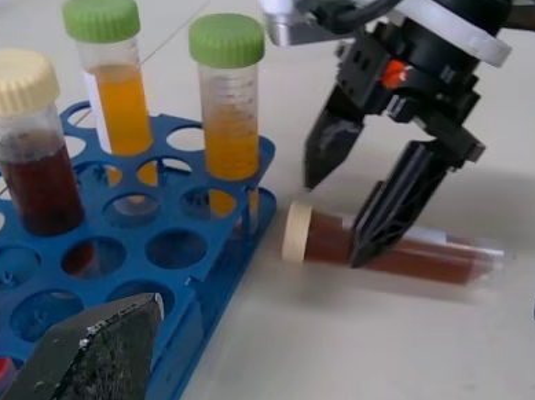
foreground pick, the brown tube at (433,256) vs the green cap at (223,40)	The green cap.
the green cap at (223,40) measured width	31 millimetres.
